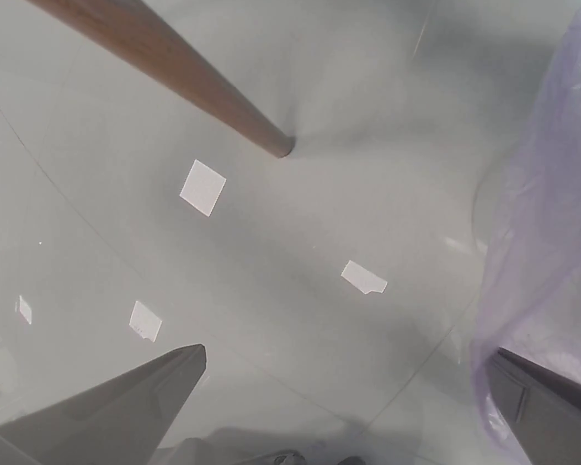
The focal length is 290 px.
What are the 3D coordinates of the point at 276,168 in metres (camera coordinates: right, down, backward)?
(-0.019, -0.081, -0.362)

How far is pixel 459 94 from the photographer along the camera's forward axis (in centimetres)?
27.6

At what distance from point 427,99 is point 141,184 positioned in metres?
0.437

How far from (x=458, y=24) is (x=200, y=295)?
524 mm

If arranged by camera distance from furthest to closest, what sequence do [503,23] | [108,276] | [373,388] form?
1. [108,276]
2. [373,388]
3. [503,23]

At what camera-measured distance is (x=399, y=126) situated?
0.306 meters

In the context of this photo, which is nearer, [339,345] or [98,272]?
[339,345]

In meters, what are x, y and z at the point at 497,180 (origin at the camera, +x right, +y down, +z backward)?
(0.242, -0.058, -0.278)

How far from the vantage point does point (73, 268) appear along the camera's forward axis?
0.533 m

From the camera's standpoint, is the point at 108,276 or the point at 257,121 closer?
the point at 257,121

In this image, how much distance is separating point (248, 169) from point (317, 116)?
0.115 metres

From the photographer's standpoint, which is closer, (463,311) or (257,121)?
(257,121)

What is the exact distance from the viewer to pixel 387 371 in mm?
366

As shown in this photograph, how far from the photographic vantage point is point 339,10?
304mm

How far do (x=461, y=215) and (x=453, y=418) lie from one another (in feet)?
1.011

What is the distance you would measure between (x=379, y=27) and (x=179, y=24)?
315 mm

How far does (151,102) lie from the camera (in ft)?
1.377

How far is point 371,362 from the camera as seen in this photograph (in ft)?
1.213

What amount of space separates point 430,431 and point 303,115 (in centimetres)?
49.2

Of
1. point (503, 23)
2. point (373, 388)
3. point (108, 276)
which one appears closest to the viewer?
point (503, 23)

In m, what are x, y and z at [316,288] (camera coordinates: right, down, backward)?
(0.033, 0.074, -0.373)

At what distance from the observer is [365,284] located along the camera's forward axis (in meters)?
0.351

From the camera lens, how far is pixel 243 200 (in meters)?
0.386
